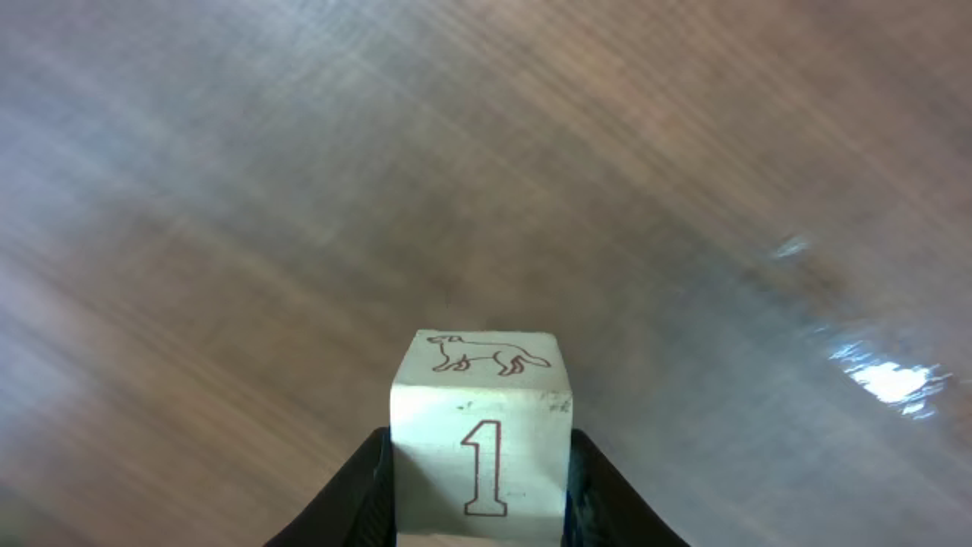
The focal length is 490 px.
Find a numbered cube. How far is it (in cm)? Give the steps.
Position in the image: (480, 388)
Edge pixels: (391, 434), (568, 437)
Size in the image = √((568 - 391)² + (437 - 434)²) = 177 px
Actual size ≈ 3.1 cm
Distance = focal length × actual size / size in the image = 490 × 3.1 / 177 = 8.6 cm
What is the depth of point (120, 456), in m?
0.17
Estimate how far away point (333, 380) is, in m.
0.15
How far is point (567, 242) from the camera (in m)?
0.14
